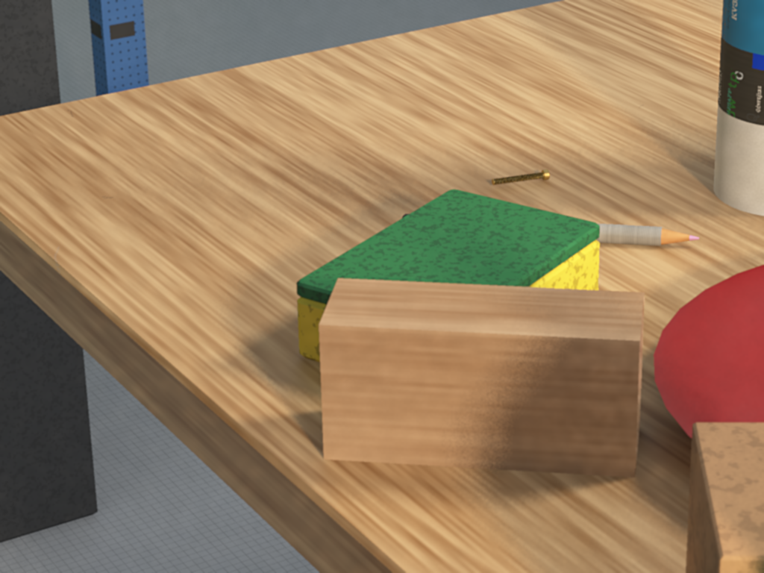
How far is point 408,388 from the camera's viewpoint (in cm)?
68.6

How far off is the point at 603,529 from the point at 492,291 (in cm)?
9.2

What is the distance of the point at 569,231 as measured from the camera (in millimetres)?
793

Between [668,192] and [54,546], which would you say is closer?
[668,192]

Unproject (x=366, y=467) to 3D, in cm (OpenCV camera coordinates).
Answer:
(-0.5, 6.0, 69.7)

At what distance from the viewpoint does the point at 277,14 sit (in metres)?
3.352

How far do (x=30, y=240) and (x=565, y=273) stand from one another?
9.23 inches

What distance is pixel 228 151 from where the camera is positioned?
0.963 m

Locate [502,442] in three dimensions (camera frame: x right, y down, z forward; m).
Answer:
(0.040, 0.051, 0.689)

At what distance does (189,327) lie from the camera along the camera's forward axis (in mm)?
796

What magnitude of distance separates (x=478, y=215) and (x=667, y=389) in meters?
0.137

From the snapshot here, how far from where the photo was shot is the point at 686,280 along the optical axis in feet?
2.706

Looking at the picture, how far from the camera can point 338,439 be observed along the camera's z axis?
698mm

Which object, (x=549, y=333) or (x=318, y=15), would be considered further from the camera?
(x=318, y=15)

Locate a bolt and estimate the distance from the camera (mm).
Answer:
(522, 177), 918 mm

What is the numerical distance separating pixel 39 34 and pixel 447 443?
113.7 cm

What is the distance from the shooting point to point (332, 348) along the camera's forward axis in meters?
0.684

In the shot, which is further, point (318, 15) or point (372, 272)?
point (318, 15)
